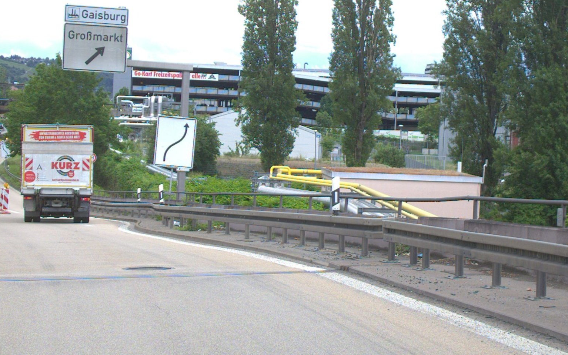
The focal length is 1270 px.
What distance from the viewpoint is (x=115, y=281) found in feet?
56.3

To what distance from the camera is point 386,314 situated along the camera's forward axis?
13186 millimetres

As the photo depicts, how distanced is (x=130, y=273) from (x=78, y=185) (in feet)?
88.3

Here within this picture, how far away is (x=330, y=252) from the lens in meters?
22.6

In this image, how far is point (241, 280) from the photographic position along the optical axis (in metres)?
17.2

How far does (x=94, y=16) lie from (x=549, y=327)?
44927 millimetres

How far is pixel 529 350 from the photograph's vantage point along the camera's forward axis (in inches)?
415

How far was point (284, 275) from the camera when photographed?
1777 cm

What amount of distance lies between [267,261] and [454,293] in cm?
675

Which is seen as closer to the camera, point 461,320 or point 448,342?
point 448,342

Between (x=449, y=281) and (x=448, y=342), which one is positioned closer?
(x=448, y=342)

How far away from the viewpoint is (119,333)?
1181 centimetres

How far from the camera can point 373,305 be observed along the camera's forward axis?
14095 mm

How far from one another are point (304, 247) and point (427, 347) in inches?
521

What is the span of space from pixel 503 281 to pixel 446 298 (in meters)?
1.47

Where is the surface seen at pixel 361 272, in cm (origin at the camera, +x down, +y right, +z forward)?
(136, 111, 1834)

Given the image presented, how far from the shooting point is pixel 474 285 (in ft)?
51.3

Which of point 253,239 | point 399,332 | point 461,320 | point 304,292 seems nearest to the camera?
point 399,332

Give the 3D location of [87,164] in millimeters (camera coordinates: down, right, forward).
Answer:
(-458, -6988, 44983)

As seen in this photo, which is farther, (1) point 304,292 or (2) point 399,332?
(1) point 304,292

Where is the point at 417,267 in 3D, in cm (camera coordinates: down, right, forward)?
(128, 191, 1816)

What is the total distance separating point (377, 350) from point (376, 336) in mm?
878

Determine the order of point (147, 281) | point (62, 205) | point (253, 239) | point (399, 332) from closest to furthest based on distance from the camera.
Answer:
point (399, 332) → point (147, 281) → point (253, 239) → point (62, 205)
